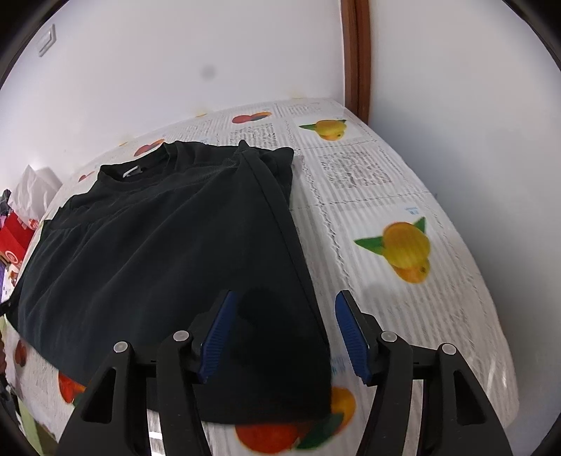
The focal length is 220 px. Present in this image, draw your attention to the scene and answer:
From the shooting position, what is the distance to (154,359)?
62mm

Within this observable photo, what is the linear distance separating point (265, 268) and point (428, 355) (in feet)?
0.397

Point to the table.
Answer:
(409, 196)

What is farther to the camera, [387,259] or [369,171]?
[369,171]

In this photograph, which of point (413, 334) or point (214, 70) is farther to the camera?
point (214, 70)

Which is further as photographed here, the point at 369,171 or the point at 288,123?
the point at 288,123

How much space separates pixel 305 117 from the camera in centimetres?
37.0

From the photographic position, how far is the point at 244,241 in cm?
16.7

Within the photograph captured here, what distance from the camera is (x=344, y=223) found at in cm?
20.8

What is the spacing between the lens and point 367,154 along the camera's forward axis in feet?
0.909

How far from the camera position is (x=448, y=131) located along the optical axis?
0.246 meters

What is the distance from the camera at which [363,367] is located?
0.065 meters

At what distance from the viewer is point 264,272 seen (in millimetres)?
156

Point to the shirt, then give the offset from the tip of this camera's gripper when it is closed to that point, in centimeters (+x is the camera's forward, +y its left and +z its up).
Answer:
[168,246], offset (4.1, 10.1, 3.0)

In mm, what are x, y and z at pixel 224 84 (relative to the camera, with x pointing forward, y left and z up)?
(410, 140, 372)

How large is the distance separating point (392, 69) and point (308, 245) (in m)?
0.425

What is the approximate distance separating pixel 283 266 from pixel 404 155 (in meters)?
0.399

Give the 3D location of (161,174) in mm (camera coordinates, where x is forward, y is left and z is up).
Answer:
(284, 186, 98)

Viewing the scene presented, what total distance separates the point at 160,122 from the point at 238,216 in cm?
49.1
